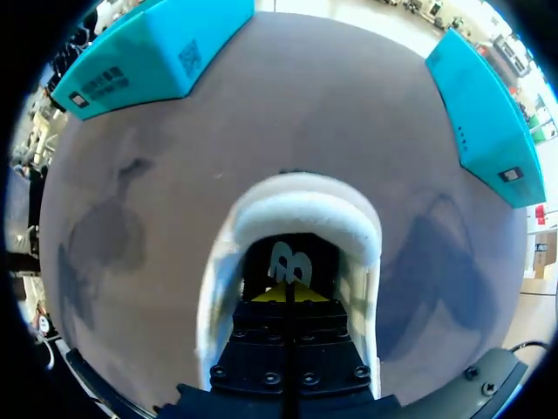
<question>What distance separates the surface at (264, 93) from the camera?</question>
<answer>~7.0 in</answer>
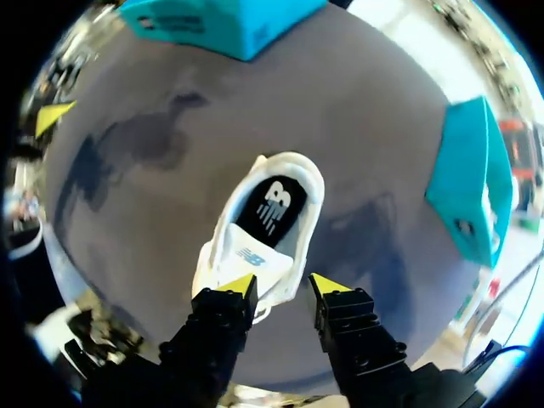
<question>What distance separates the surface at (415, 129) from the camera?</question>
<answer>~10.3 in</answer>
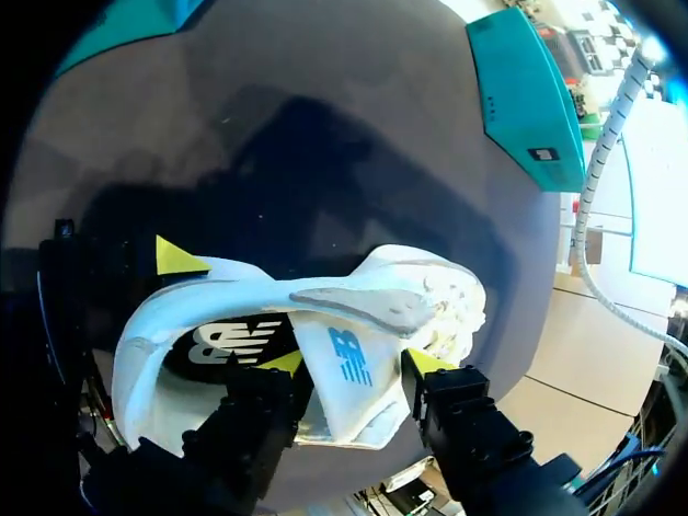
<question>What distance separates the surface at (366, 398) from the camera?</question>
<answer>~3.3 in</answer>
